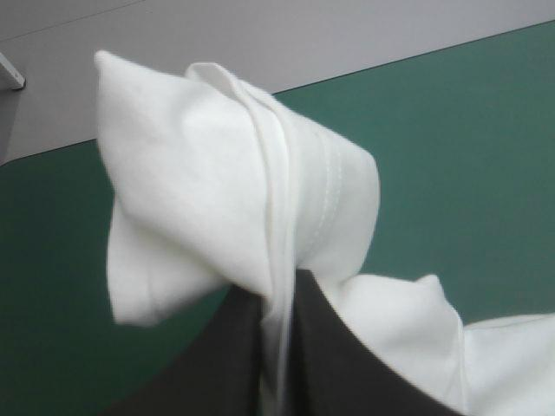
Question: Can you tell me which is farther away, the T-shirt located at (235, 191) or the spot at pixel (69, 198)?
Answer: the spot at pixel (69, 198)

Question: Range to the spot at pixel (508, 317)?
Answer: ~33.3 centimetres

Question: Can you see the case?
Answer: no

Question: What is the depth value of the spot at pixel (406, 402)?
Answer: ~6.1 centimetres

